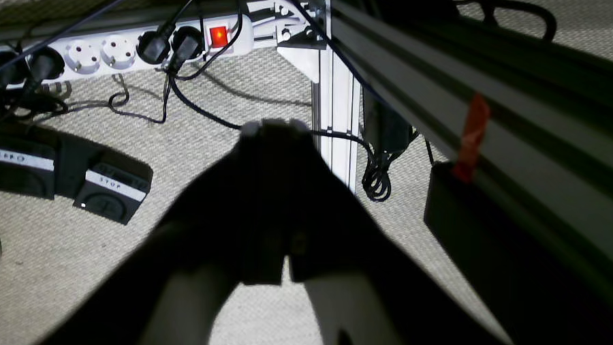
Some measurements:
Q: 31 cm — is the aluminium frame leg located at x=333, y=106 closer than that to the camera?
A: Nope.
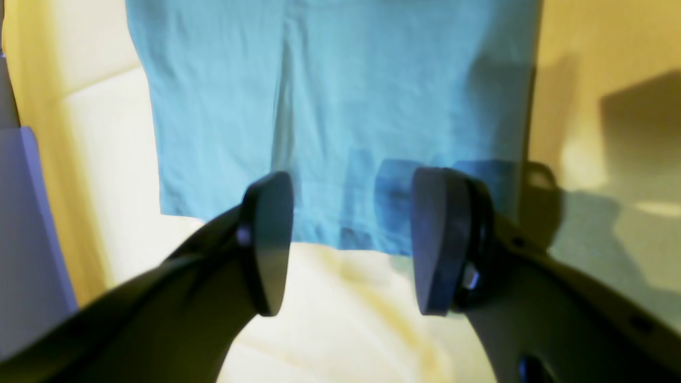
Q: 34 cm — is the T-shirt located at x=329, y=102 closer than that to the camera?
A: Yep.
